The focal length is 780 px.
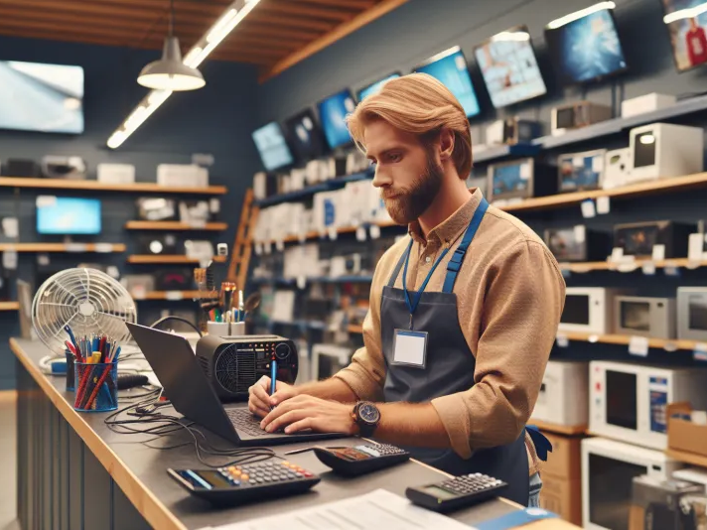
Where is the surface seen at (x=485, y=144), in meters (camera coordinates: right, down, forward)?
(0.88, -0.81, 5.16)

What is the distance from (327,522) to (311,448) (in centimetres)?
45

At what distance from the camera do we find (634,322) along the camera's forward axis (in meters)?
4.06

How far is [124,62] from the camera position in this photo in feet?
29.7

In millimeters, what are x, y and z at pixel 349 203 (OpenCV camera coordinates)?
(-37, -527, 6708)

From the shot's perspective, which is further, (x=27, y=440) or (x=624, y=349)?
(x=624, y=349)

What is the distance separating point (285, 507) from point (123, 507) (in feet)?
2.55

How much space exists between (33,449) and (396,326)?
7.67 feet

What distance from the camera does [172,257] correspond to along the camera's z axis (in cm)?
882

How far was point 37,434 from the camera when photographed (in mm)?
3385

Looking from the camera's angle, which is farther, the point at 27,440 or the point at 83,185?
the point at 83,185

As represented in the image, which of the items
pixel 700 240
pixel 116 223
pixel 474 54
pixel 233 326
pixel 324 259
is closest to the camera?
pixel 233 326

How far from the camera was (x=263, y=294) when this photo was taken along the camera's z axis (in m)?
8.76

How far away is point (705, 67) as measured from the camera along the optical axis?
405 centimetres

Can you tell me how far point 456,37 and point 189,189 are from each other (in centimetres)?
396

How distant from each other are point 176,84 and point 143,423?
13.3ft

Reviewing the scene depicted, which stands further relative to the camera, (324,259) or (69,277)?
(324,259)

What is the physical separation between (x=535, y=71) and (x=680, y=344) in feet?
6.70

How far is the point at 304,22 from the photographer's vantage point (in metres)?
7.73

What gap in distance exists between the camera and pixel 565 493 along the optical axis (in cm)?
419

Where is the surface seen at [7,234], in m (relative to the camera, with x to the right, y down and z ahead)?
(-3.65, -0.32, 8.33)

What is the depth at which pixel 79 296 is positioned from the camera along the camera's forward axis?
9.85ft

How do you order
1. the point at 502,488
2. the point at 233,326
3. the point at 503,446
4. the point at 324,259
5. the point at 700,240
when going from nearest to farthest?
the point at 502,488
the point at 503,446
the point at 233,326
the point at 700,240
the point at 324,259
